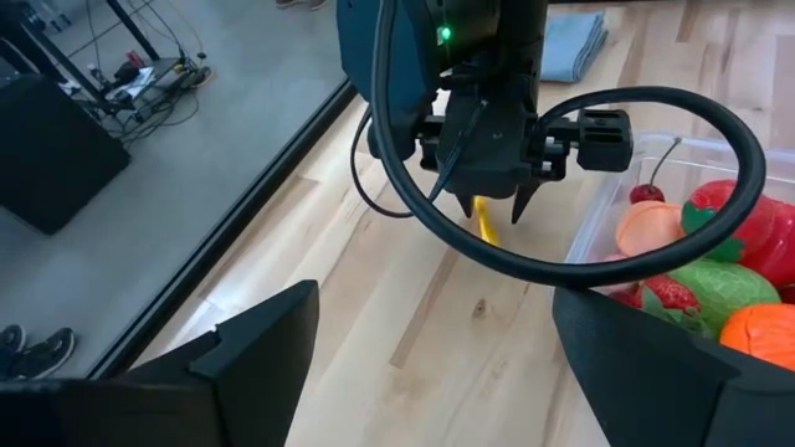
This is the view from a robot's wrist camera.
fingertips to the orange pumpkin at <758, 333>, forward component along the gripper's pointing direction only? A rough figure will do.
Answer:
0.07 m
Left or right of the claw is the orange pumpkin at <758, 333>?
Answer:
right
